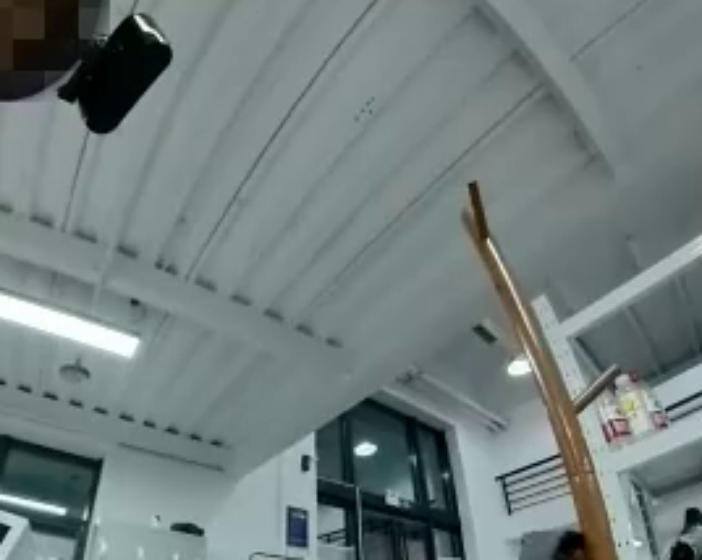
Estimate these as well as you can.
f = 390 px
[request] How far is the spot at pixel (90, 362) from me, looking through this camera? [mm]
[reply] 2572
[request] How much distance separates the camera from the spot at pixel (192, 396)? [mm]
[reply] 3018
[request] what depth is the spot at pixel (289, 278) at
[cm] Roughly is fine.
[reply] 235
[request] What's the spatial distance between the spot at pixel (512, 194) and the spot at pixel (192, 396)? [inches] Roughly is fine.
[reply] 105
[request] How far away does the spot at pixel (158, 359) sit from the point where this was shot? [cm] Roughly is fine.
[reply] 266
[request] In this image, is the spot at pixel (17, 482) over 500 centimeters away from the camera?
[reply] Nope
